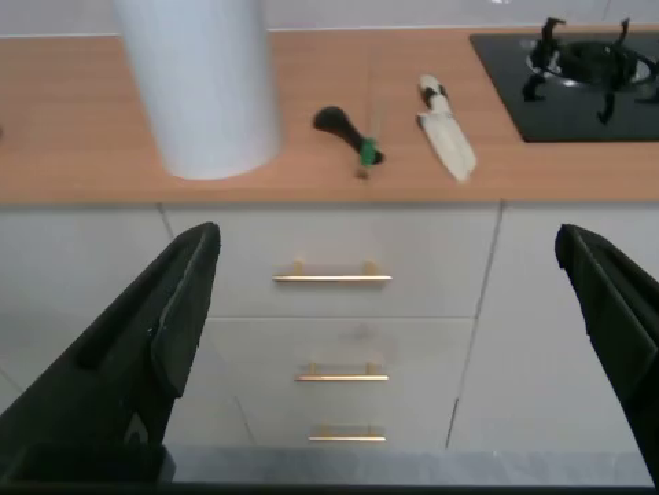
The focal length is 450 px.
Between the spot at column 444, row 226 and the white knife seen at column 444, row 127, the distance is 12 centimetres.
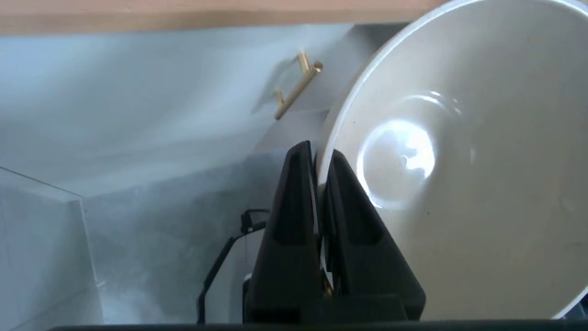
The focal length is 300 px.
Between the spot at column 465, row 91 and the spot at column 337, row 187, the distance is 10 centimetres.
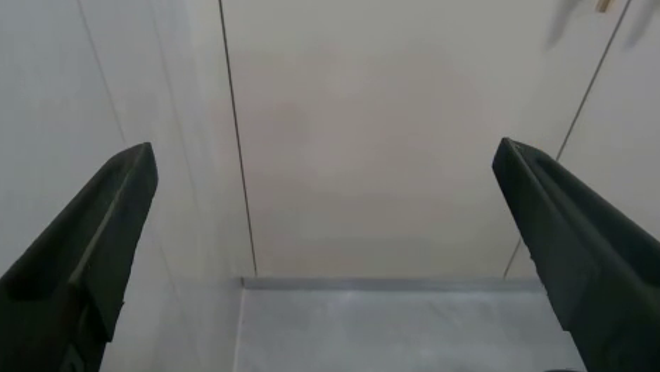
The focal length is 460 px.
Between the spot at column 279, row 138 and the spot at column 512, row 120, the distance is 27 centimetres.
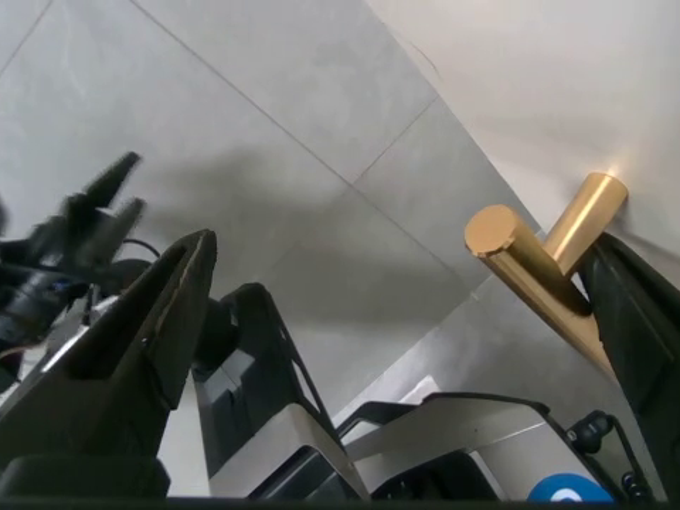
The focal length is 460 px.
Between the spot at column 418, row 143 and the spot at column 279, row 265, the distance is 28 centimetres.
